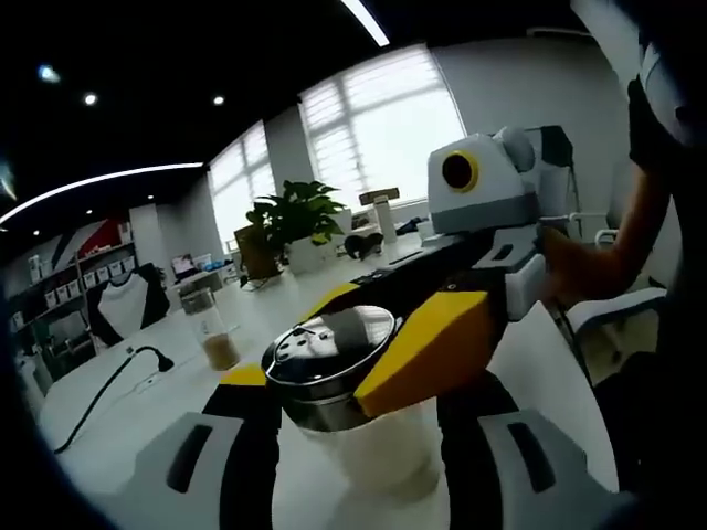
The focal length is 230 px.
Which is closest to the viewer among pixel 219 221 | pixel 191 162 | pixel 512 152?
pixel 512 152

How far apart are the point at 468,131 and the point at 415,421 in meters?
2.300

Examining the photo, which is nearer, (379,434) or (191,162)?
(379,434)

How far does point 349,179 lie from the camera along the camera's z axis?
242.6 centimetres

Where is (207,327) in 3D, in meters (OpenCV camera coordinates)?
(-0.221, 0.093, 0.271)

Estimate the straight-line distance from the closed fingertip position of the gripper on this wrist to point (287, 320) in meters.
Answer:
0.349

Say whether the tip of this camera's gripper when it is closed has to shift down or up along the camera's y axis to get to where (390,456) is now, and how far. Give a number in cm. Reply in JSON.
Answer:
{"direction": "down", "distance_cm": 8.9}

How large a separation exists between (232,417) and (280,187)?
305.9 centimetres

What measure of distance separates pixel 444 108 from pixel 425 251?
2.376 m

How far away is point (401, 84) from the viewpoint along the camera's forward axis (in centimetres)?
187.6

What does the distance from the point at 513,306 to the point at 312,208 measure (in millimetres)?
788

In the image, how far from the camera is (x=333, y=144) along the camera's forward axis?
237.6 cm

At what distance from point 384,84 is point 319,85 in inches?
32.92

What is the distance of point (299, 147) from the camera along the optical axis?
2494mm

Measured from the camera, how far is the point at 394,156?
2171 mm

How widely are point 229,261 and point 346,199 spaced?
1936 mm

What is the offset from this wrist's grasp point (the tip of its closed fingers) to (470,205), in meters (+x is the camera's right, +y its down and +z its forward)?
(0.072, -0.087, 0.010)

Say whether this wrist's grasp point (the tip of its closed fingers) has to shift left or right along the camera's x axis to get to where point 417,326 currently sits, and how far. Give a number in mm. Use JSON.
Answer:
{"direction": "right", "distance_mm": 18}

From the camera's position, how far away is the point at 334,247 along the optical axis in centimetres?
89.7

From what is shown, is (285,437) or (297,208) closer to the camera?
(285,437)

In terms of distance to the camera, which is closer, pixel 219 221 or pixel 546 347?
pixel 546 347

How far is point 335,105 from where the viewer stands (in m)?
2.219

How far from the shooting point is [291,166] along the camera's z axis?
102.81 inches

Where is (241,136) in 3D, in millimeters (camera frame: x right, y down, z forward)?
(-1841, -1947, 2851)

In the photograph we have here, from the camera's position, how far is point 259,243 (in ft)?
2.963

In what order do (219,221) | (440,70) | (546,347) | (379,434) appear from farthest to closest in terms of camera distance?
1. (219,221)
2. (440,70)
3. (546,347)
4. (379,434)

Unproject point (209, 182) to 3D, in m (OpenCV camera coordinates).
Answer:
(-2.774, -1.464, 3.414)
